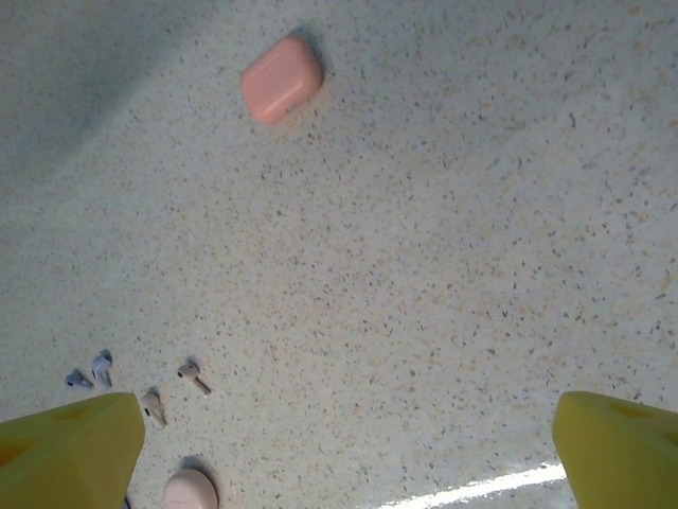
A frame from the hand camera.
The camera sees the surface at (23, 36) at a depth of 454 millimetres.
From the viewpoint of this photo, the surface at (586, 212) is 215 millimetres away.
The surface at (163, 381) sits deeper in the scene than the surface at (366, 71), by 91 millimetres.
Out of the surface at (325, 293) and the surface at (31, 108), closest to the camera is the surface at (325, 293).
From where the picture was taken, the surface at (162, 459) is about 364 millimetres away.
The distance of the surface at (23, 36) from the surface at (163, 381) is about 413 millimetres.
